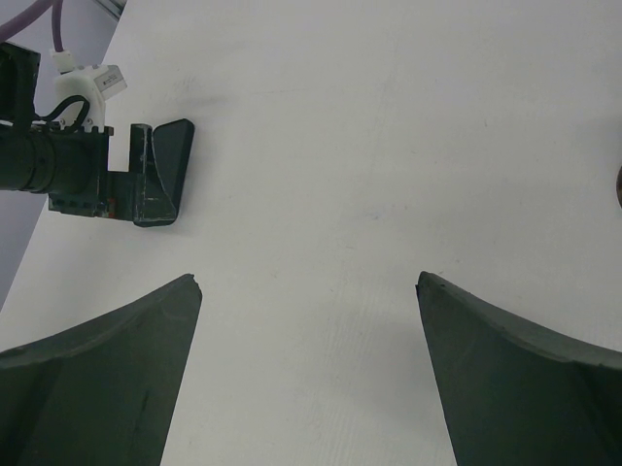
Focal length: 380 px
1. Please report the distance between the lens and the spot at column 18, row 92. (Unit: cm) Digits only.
29
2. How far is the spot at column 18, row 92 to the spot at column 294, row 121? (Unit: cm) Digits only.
25
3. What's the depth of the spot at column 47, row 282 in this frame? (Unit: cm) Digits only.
58
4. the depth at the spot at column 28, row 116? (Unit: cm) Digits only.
31
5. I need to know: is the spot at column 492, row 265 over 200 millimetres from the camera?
yes
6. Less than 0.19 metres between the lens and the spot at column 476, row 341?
yes
